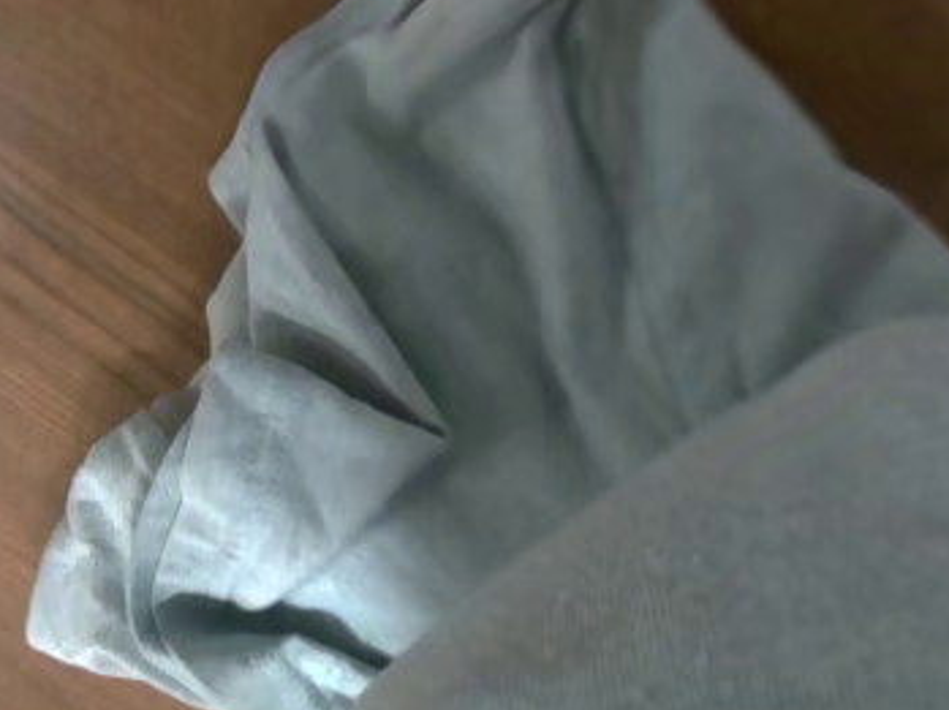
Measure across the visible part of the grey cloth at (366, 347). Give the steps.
Physical size ≈ 21.0 cm
Edge pixels: (53, 542), (779, 92)
Size in pixels = sqrt((779 - 53)^2 + (542 - 92)^2) = 854 px
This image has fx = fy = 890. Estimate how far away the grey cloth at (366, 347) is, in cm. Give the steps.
Distance = focal length * physical size / size in pixels = 890 * 21.0 / 854 = 21.9 cm
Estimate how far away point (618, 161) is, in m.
0.198
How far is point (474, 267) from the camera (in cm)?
20.9
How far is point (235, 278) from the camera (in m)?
0.223
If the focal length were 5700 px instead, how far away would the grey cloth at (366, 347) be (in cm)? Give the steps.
Distance = focal length * physical size / size in pixels = 5700 * 21.0 / 854 = 140.2 cm
